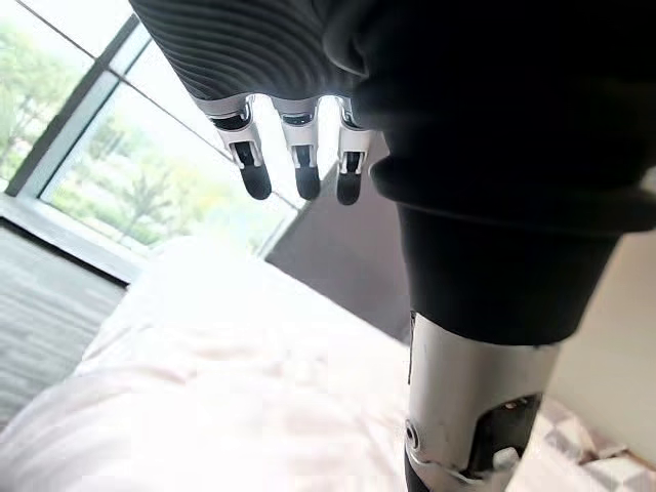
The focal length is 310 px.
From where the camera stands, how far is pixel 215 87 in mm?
90

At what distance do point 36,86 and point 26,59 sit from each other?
132 millimetres

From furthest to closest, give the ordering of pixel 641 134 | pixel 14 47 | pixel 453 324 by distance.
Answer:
1. pixel 14 47
2. pixel 453 324
3. pixel 641 134

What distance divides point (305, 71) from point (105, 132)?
91.08 inches

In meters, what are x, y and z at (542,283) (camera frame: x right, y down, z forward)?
(0.043, 0.006, 0.065)

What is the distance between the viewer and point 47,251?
152.7cm

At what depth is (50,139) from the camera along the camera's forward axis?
1.733 m

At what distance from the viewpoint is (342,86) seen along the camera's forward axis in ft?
0.278

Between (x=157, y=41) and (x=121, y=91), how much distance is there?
2267mm

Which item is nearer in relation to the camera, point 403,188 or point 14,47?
point 403,188

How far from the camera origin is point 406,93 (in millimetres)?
59

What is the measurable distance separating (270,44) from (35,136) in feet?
7.883

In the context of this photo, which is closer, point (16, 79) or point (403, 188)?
point (403, 188)

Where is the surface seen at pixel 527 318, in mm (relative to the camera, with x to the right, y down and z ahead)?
(41, 14, 67)

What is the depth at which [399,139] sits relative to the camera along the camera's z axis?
65mm

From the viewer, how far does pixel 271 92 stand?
9.0cm

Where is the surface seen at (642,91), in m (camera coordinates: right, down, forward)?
(0.049, -0.026, 0.049)

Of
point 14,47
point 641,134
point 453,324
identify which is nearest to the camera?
point 641,134

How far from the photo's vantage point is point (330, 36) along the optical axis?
0.209 ft

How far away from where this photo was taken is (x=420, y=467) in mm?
89

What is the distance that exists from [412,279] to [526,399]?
40mm

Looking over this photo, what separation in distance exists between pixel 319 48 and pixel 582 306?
0.086 m

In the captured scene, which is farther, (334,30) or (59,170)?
(59,170)
